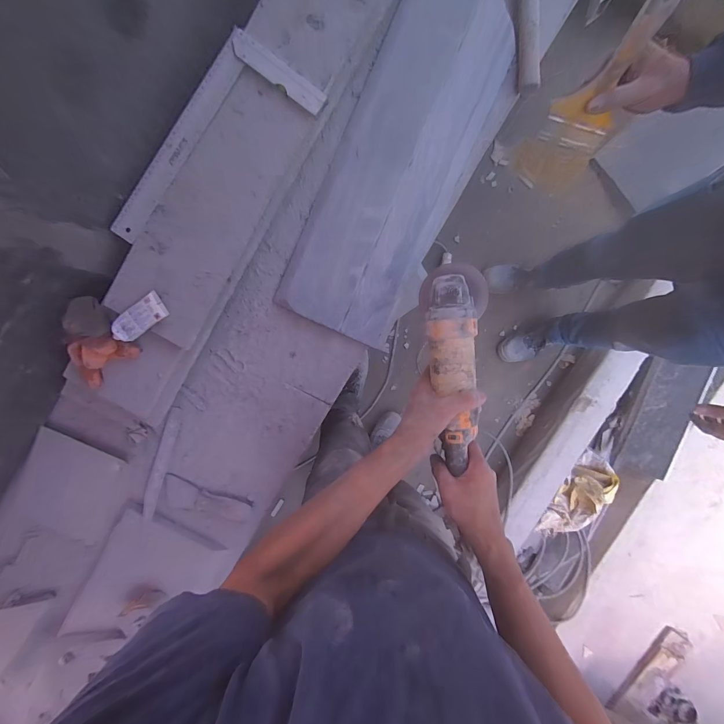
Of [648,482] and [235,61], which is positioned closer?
[235,61]

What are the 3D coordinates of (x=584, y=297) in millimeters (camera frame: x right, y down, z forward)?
(897, -261, 1316)

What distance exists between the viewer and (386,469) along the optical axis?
420mm

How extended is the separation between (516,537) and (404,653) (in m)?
1.233

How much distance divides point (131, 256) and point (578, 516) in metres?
1.677

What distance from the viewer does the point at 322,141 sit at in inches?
22.89

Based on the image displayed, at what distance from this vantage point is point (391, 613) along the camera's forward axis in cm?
26.2

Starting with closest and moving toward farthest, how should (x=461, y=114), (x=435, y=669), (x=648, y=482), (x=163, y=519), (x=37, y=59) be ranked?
1. (x=435, y=669)
2. (x=37, y=59)
3. (x=461, y=114)
4. (x=163, y=519)
5. (x=648, y=482)

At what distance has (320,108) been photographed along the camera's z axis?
497 mm

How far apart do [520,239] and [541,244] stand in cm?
8.9

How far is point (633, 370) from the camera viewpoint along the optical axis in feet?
3.863

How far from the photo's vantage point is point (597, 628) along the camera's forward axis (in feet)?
4.185

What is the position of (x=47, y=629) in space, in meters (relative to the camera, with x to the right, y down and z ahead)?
(-0.634, 0.538, 0.656)

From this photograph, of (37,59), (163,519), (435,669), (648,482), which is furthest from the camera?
(648,482)

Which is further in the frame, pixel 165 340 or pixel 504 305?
pixel 504 305

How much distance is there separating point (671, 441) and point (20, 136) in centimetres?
188.4

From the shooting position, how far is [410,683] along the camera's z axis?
20.1 centimetres

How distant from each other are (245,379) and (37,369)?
33.5 centimetres

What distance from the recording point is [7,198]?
14.72 inches

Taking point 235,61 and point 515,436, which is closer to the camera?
point 235,61

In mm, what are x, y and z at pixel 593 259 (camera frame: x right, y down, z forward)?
(623, -277, 877)

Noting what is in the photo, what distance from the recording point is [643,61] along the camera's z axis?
0.395 m

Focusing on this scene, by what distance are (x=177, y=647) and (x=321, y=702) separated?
0.366 ft
